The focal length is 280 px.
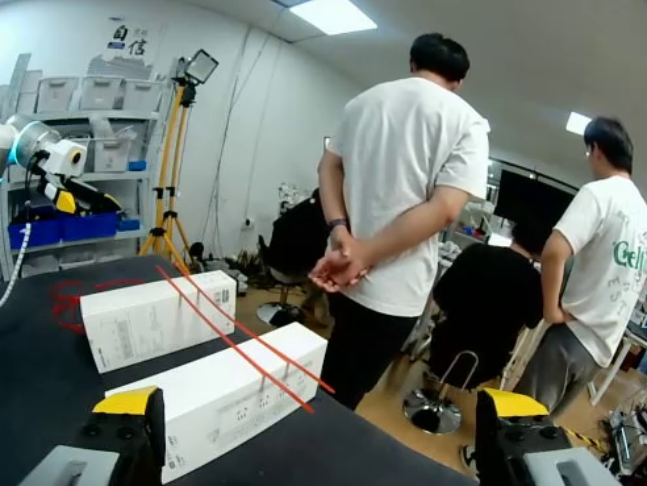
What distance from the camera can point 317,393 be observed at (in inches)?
15.19

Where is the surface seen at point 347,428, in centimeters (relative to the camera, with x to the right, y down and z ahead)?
(3.5, 25.7, 32.3)

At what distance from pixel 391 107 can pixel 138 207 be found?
221.8cm

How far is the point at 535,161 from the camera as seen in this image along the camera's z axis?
396.8cm

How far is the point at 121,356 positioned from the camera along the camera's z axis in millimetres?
321

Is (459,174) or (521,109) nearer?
(459,174)

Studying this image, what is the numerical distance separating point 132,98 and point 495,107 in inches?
152.15

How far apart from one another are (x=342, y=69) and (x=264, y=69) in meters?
1.263

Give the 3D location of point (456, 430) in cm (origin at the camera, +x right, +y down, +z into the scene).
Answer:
(75.6, 101.4, 115.0)

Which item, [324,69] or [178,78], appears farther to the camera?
[324,69]

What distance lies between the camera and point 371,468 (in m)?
0.260

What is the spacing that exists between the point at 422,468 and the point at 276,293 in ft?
7.540

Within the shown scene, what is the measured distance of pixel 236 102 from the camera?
2473mm

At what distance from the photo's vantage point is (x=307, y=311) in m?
2.193

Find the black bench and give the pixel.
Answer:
(25,372)

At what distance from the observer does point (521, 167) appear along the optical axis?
167.92 inches

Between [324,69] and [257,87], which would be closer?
[257,87]

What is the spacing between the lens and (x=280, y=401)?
11.98 inches
